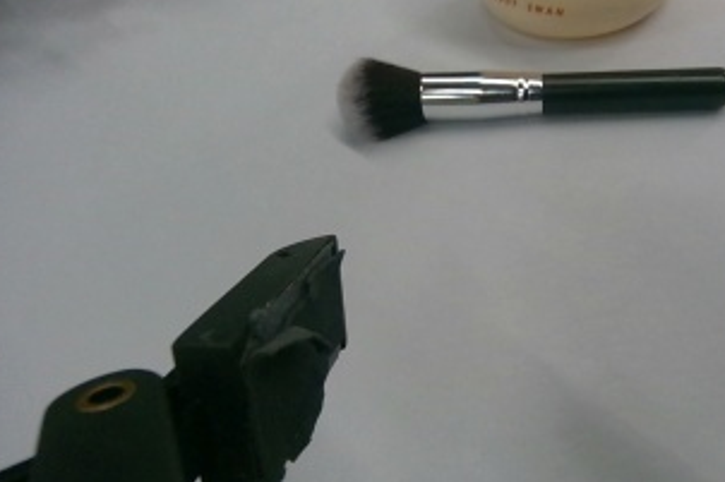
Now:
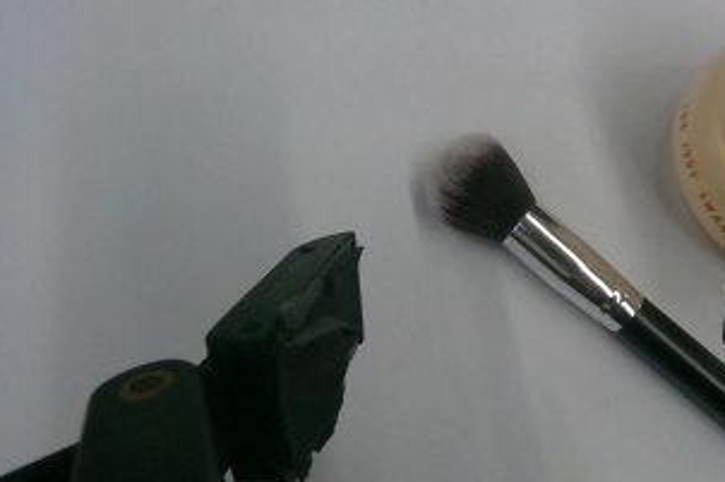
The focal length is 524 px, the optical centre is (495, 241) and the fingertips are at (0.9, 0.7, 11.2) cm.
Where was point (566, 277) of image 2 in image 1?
[479, 99]
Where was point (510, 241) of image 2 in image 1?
[426, 110]
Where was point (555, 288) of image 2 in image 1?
[480, 117]
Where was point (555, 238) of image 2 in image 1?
[451, 79]
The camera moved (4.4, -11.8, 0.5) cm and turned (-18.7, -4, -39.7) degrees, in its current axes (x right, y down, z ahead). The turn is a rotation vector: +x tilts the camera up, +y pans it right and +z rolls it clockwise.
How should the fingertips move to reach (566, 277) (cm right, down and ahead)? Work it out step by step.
Match in image 1: (479, 99)
Lens distortion: small
Without the rotation = (479, 99) rotated by (18.7, 4, 39.7) degrees = (687, -56)
Parallax in y = -56 - 277 = -333 px
Pixels from centre = -56 - 241 = -297 px
Depth = (focal length × move down - pixels from centre × move ahead) / parallax = (524 × (-11.8) - (-297) × 0.5) / (-333) = (-6183.2 - (-148.5)) / (-333) = -6034.7 / (-333) = 18.1 cm
Right of the camera = (x - centre x) × depth / focal length = (566 - 495) × 18.1 / 524 = 2.5 cm
Down from the camera = (y - centre y) × depth / focal length = (277 - 241) × 18.1 / 524 = 1.2 cm
Offset = (right, down, depth) - fingertips = (2.5, 1.2, 18.1) - (0.9, 0.7, 11.2) = (1.6, 0.5, 6.9) cm
Between the fingers? no
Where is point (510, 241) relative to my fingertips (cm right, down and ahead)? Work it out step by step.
Match in image 1: (426, 110)
Lens distortion: small
Without the rotation = (426, 110) rotated by (18.7, 4, 39.7) degrees = (631, -85)
Parallax in y = -85 - 241 = -326 px
Pixels from centre = -85 - 241 = -326 px
Depth = (focal length × move down - pixels from centre × move ahead) / parallax = (524 × (-11.8) - (-326) × 0.5) / (-326) = (-6183.2 - (-163)) / (-326) = -6020.2 / (-326) = 18.5 cm
Right of the camera = (x - centre x) × depth / focal length = (510 - 495) × 18.5 / 524 = 0.5 cm
Down from the camera = (y - centre y) × depth / focal length = (241 - 241) × 18.5 / 524 = 0.0 cm
Offset = (right, down, depth) - fingertips = (0.5, 0.0, 18.5) - (0.9, 0.7, 11.2) = (-0.4, -0.7, 7.3) cm
Between the fingers? no
